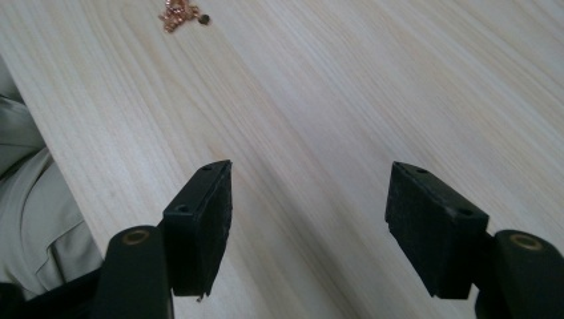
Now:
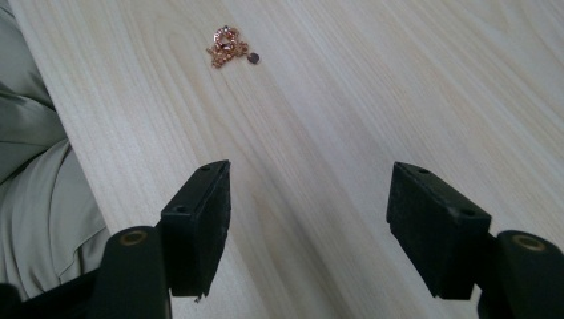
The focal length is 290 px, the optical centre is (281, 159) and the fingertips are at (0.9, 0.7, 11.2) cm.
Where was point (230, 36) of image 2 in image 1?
[181, 1]
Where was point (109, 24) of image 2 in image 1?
[64, 2]
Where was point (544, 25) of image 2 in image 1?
out of view
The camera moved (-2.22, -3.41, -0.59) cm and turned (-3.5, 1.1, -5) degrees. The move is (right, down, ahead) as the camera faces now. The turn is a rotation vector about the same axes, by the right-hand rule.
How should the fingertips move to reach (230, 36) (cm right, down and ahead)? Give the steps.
Match in image 1: (181, 1)
Lens distortion: small
With the camera's turn undone = (181, 1) rotated by (3.5, -1.1, 5) degrees = (186, -33)
Disparity in y = -33 − 36 = -69 px
Pixels from centre = -33 − 159 = -192 px
Depth = (focal length × move down − pixels from centre × move ahead) / disparity = (290 × (-3.41) − (-192) × (-0.59)) / (-69) = (-988.9 − 113.28) / (-69) = -1102.18 / (-69) = 16.0 cm
Right of the camera = (x − centre x) × depth / focal length = (230 − 281) × 16.0 / 290 = -2.8 cm
Down from the camera = (y − centre y) × depth / focal length = (36 − 159) × 16.0 / 290 = -6.8 cm
Offset = (right, down, depth) − fingertips = (-2.8, -6.8, 16.0) − (0.9, 0.7, 11.2) = (-3.7, -7.5, 4.8) cm
Between the fingers? no
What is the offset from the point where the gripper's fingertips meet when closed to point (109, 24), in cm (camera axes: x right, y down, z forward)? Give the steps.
Match in image 1: (64, 2)
Lens distortion: small
With the camera's turn undone = (64, 2) rotated by (3.5, -1.1, 5) degrees = (63, -44)
Disparity in y = -44 − 24 = -68 px
Pixels from centre = -44 − 159 = -203 px
Depth = (focal length × move down − pixels from centre × move ahead) / disparity = (290 × (-3.41) − (-203) × (-0.59)) / (-68) = (-988.9 − 119.77) / (-68) = -1108.67 / (-68) = 16.3 cm
Right of the camera ≈ -9.8 cm
Down from the camera ≈ -7.7 cm
Offset = (right, down, depth) − fingertips = (-9.8, -7.7, 16.3) − (0.9, 0.7, 11.2) = (-10.7, -8.4, 5.1) cm
Between the fingers? no
